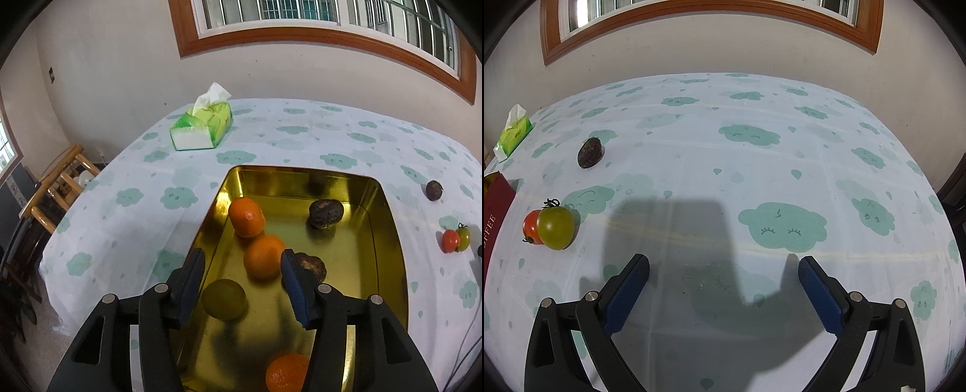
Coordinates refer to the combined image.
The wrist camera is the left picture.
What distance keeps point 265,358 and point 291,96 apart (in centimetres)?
84.7

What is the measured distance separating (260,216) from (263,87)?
29.01 inches

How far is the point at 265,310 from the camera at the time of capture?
146 millimetres

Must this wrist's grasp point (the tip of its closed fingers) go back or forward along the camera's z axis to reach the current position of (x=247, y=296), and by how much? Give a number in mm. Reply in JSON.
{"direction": "forward", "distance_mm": 26}

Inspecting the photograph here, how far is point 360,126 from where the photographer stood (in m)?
0.36

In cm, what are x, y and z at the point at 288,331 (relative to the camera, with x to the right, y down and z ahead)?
(4.0, 11.0, 12.8)

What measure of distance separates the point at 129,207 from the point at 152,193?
47 millimetres

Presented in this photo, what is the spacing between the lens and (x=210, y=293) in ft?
0.44

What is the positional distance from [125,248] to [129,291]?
0.215 ft

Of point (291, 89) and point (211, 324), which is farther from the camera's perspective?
point (291, 89)

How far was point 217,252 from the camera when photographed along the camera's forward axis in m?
0.19

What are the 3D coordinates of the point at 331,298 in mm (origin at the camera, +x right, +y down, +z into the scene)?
(39, 41, 67)

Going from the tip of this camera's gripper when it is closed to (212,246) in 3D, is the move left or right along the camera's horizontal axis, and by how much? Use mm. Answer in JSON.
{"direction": "left", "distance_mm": 30}

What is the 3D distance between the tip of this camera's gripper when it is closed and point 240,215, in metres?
0.05

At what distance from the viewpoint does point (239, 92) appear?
744mm

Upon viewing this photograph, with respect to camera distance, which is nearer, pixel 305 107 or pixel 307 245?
pixel 307 245

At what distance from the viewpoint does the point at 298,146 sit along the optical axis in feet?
1.04

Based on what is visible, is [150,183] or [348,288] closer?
[348,288]

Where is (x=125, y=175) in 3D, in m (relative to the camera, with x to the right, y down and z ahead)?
(-0.248, -0.060, 0.336)

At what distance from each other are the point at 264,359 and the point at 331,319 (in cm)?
10.4

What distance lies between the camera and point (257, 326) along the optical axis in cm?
13.6

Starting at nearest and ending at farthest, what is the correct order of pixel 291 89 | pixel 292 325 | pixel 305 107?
1. pixel 292 325
2. pixel 305 107
3. pixel 291 89

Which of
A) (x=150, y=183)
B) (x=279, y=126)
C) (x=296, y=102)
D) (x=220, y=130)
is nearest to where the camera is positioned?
(x=150, y=183)

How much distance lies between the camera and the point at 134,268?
189 millimetres

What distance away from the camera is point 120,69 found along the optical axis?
75.1 centimetres

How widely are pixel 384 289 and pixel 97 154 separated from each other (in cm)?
229.8

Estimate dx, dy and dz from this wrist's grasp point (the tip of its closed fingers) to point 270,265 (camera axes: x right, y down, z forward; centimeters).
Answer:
(2.4, 1.7, 2.1)
